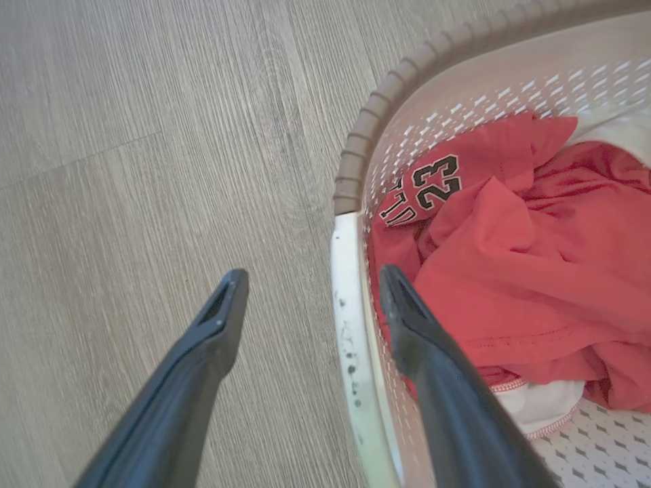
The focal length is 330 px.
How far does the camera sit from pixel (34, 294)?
29.1 centimetres
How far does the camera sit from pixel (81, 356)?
28.9 centimetres
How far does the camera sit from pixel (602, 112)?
20.1 centimetres
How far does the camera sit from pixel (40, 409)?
29.3 centimetres
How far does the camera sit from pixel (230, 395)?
28.1 centimetres
